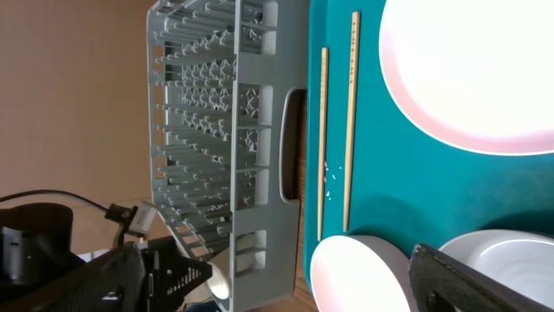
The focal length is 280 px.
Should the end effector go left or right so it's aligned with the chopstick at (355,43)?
right
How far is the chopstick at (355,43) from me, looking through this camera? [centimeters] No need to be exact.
29 centimeters
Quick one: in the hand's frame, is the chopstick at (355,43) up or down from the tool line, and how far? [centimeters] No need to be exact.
up by 6 centimeters
